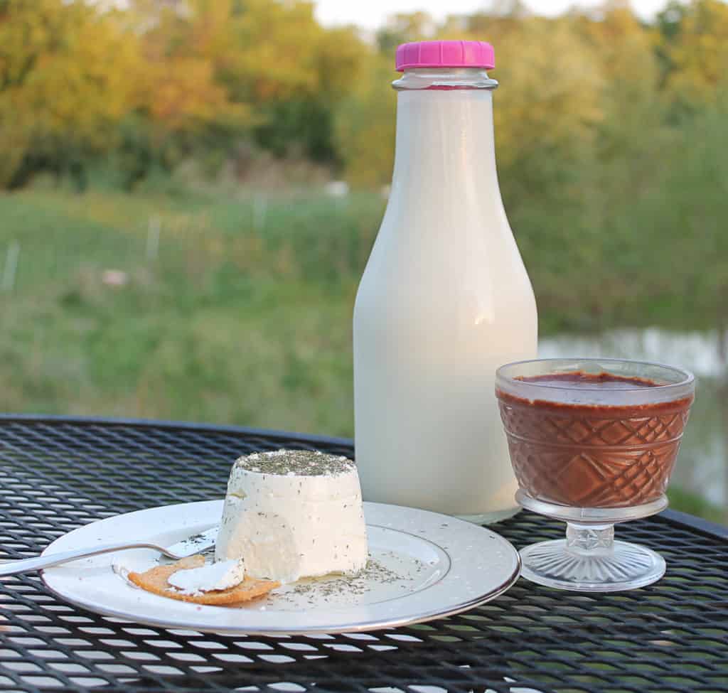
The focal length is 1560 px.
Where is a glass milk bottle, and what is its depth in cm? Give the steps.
Location: (441, 299)
Endpoints: (437, 510), (448, 40)
Apparent size = √((448 - 437)² + (510 - 40)²) = 470 px
Real size ≈ 24.2 cm
Distance from the camera = focal length × real size / apparent size = 1560 × 24.2 / 470 = 80.3 cm
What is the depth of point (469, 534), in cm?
72.4
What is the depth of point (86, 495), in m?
0.834
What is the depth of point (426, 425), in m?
0.797
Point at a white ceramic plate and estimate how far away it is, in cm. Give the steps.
Location: (330, 605)
Endpoints: (42, 576), (519, 569)
Apparent size = √((519 - 42)² + (576 - 569)²) = 477 px
Real size ≈ 20.6 cm
Distance from the camera = focal length × real size / apparent size = 1560 × 20.6 / 477 = 67.4 cm
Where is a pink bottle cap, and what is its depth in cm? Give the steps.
Location: (445, 55)
Endpoints: (396, 56), (494, 54)
Apparent size = √((494 - 396)² + (56 - 54)²) = 98 px
Real size ≈ 5.0 cm
Distance from the camera = focal length × real size / apparent size = 1560 × 5.0 / 98 = 79.6 cm
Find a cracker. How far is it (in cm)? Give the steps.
Location: (205, 598)
Endpoints: (129, 576), (277, 586)
Apparent size = √((277 - 129)² + (586 - 576)²) = 148 px
Real size ≈ 6.3 cm
Distance from the camera = focal length × real size / apparent size = 1560 × 6.3 / 148 = 66.4 cm
